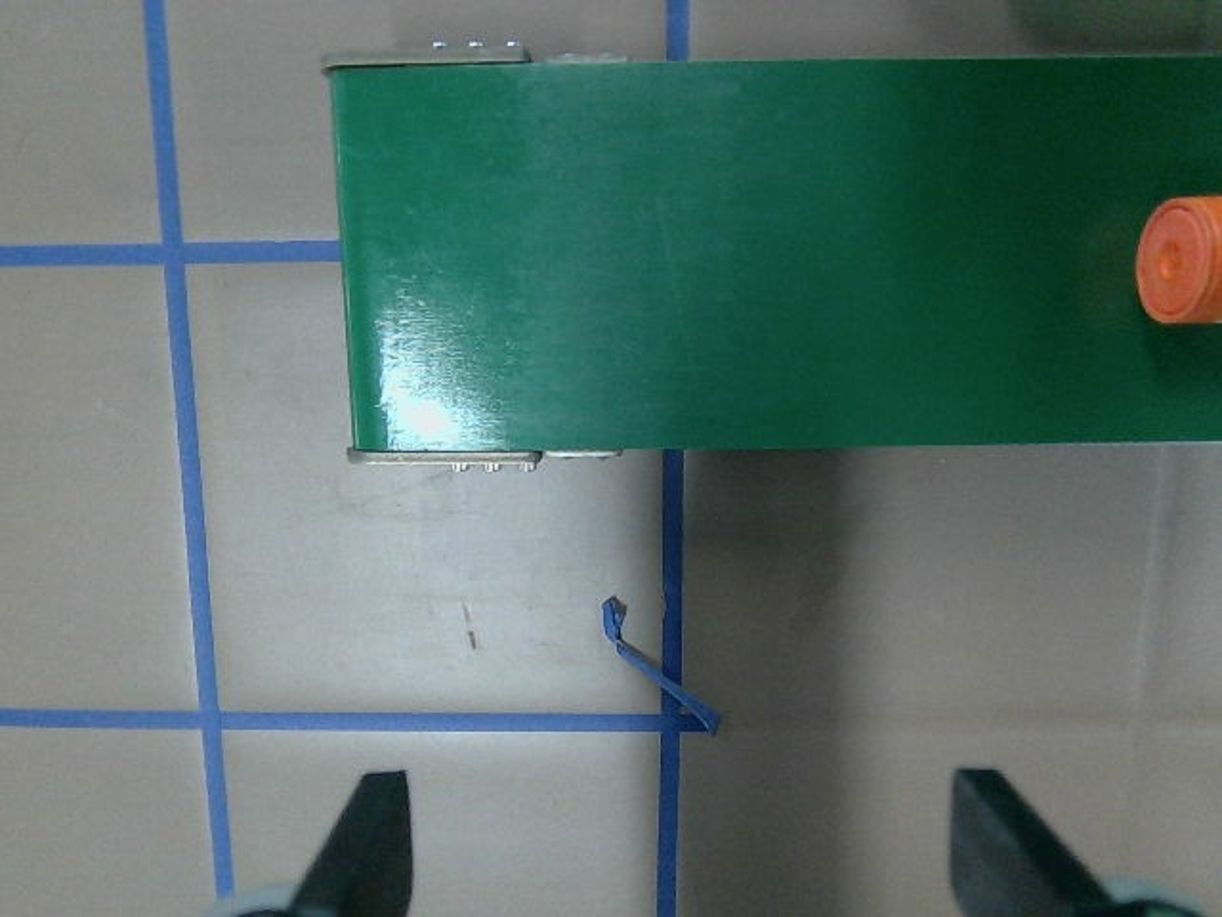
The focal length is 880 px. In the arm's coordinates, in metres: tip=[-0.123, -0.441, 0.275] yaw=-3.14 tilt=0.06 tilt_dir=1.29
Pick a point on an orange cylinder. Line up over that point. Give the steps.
Orange cylinder: at (1180, 237)
Spot straight below the gripper: (651, 484)
Gap right in the image ≈ 0.193 m
Gap up in the image ≈ 0.111 m
Image right, in the arm's axes = (cos(yaw), sin(yaw)) = (cos(-3.14), sin(-3.14)) = (-1.000, -0.002)
Image up, in the arm's axes = (-sin(yaw), cos(yaw)) = (0.002, -1.000)
Move = gap right × image right + gap up × image up = 0.193 × (-1.000, -0.002) + 0.111 × (0.002, -1.000) = (-0.193, -0.111) m
New position = tip + move = (-0.123, -0.441) + (-0.193, -0.111) = (-0.316, -0.552) m
Distance to move = √((-0.193)² + (-0.111)²) = 0.223 m
Lined up before the move (within 0.02 m)? 0.223 ≥ 0.02, so no
